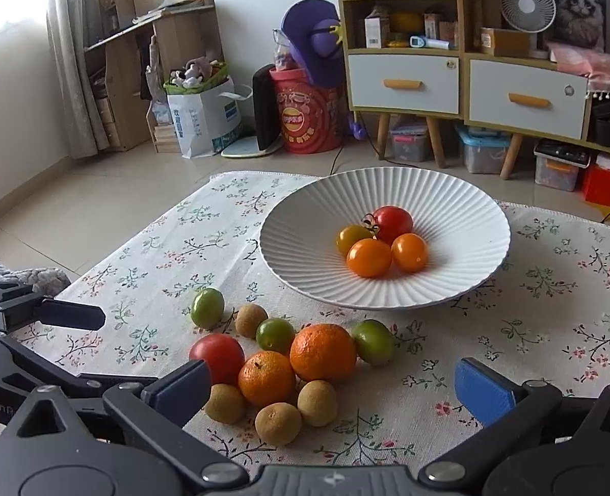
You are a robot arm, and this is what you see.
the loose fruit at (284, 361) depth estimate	9.0 inches.
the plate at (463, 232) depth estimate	11.9 inches.
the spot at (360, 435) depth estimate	7.8 inches.
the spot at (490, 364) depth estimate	8.5 inches.
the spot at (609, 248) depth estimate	11.4 inches.
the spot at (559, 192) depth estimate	38.8 inches.
